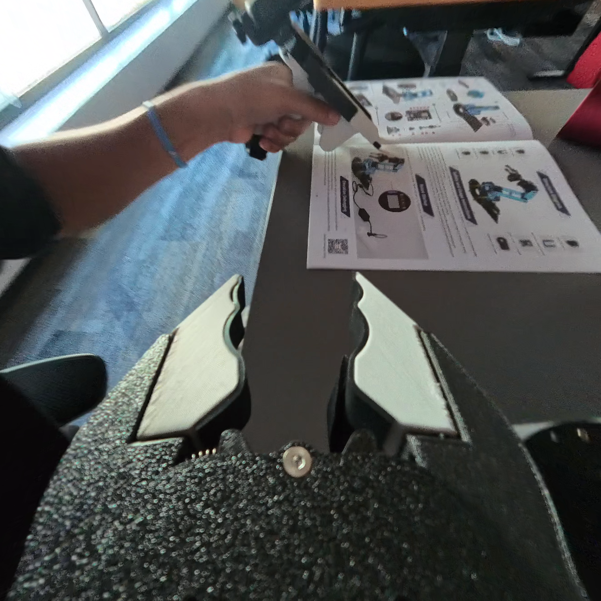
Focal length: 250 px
whats closer to the camera the point at (444, 190) or the point at (473, 59)
[A] the point at (444, 190)
[B] the point at (473, 59)
[A] the point at (444, 190)
